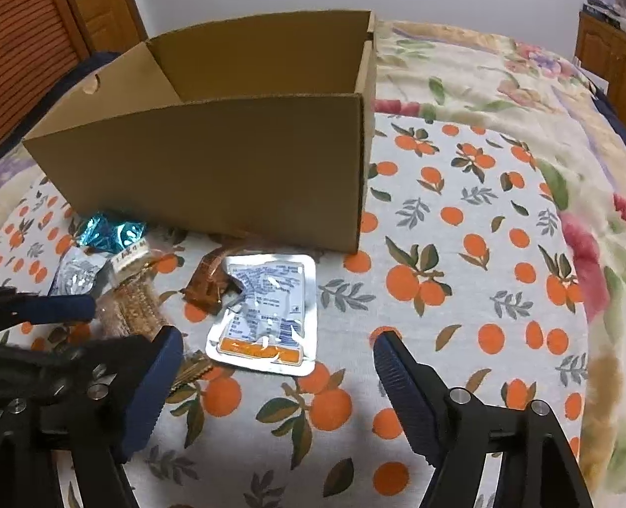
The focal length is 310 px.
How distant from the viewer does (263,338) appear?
7.17 inches

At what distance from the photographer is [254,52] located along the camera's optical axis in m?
0.313

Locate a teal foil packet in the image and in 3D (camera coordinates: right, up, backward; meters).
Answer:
[112, 232], at (-0.187, 0.021, -0.242)

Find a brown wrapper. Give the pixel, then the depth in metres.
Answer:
[211,289], 0.198 metres

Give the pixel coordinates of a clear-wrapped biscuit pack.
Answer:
(140, 304)

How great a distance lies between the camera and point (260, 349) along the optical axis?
179 mm

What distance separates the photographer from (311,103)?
5.04 inches

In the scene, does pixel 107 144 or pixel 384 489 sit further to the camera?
pixel 107 144

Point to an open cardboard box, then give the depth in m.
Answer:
(216, 159), 0.168 m

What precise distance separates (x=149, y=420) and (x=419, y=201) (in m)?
0.247

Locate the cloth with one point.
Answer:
(459, 269)

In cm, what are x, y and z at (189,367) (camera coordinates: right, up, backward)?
(-7.9, -7.5, -17.8)

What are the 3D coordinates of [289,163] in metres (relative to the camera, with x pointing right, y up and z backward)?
(-0.012, 0.049, -0.162)

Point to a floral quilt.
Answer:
(608, 245)

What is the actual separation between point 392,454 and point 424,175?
232 millimetres

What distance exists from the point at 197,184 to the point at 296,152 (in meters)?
0.078

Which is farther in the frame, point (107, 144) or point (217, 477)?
point (107, 144)

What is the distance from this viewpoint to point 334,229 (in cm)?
20.5

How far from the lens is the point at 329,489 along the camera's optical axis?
135mm

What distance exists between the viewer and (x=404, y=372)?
86 millimetres

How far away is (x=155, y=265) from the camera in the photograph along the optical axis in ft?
0.759

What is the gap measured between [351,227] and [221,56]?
30.0 cm

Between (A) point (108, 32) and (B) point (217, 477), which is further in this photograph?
(A) point (108, 32)
